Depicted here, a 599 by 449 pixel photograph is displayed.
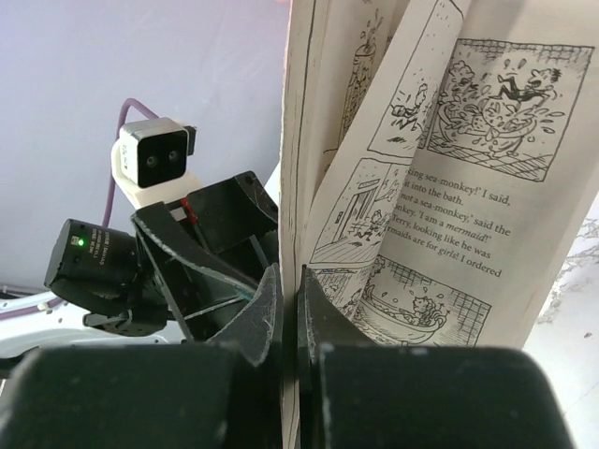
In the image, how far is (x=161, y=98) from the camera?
631mm

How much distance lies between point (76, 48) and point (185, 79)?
165mm

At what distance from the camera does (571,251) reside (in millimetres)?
330

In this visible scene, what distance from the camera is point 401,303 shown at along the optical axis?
0.674 ft

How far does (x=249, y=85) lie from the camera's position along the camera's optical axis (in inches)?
27.12

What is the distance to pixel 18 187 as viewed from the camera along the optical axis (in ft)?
1.961

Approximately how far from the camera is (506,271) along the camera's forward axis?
0.179 m

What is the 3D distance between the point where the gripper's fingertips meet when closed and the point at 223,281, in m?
0.084

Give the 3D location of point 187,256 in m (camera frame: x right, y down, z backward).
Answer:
(-0.067, 0.019, -0.223)

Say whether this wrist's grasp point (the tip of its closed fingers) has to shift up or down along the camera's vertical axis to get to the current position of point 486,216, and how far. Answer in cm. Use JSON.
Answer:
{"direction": "up", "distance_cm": 2.5}

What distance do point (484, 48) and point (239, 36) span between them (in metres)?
0.561

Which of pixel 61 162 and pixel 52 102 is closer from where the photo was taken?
pixel 52 102

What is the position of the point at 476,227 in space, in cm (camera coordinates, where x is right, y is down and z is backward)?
(8.9, 0.1, -18.1)

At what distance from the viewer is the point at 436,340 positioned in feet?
0.655

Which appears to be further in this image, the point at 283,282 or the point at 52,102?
the point at 52,102

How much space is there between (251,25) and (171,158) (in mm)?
468

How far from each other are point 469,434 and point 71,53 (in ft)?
2.224

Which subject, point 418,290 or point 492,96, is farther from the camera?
point 418,290

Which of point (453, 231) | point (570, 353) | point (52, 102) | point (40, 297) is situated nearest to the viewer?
point (453, 231)

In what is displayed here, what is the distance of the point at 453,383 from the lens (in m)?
0.032

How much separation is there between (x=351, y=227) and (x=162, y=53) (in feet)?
1.871

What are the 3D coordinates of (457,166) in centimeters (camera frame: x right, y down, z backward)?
(7.9, -2.9, -18.1)

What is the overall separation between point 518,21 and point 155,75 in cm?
58.3

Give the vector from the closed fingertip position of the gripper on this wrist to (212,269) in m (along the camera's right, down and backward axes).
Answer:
(-0.049, 0.006, -0.070)

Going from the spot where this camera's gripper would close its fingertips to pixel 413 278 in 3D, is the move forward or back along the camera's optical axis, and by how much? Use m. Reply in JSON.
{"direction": "forward", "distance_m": 0.052}

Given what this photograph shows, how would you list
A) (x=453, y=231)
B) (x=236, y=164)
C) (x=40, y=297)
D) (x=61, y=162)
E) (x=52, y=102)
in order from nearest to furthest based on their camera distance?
(x=453, y=231), (x=40, y=297), (x=52, y=102), (x=61, y=162), (x=236, y=164)

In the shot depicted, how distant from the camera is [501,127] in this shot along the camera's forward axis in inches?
6.64
